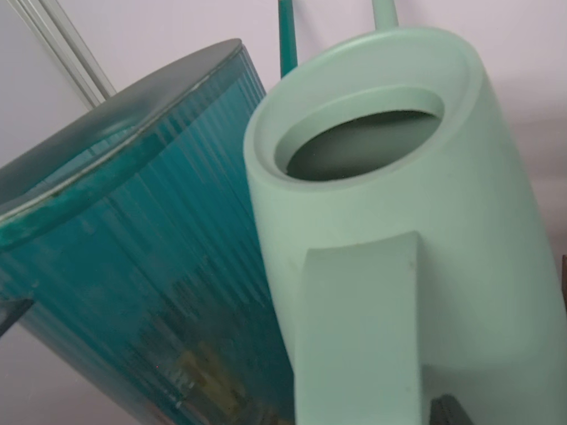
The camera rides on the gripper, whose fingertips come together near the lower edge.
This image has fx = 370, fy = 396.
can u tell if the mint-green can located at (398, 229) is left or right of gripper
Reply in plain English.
In the photo, the mint-green can located at (398, 229) is found to the right of the gripper.
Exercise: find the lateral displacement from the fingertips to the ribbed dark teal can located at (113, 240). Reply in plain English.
To line the gripper up with the ribbed dark teal can located at (113, 240), it needs to move 8.4 centimeters to the left.
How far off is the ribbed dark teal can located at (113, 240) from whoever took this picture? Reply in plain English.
The ribbed dark teal can located at (113, 240) has a depth from the camera of 13.7 centimeters.
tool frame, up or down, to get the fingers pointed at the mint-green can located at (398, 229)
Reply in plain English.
In the gripper frame, the vertical direction toward the mint-green can located at (398, 229) is up.
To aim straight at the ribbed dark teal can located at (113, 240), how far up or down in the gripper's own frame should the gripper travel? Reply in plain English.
According to the wrist camera, the ribbed dark teal can located at (113, 240) sits relative to the claw's center line at 1.6 centimeters up.
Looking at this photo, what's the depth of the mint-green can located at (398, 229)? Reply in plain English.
The camera sees the mint-green can located at (398, 229) at a depth of 9.0 centimeters.
